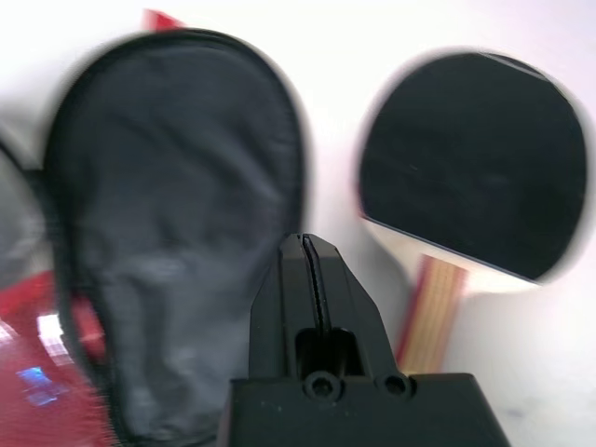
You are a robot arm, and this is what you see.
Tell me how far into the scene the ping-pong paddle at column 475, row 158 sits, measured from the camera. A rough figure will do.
9 in

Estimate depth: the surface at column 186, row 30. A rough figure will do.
10 in

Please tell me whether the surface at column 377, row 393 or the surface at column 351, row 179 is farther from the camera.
the surface at column 351, row 179

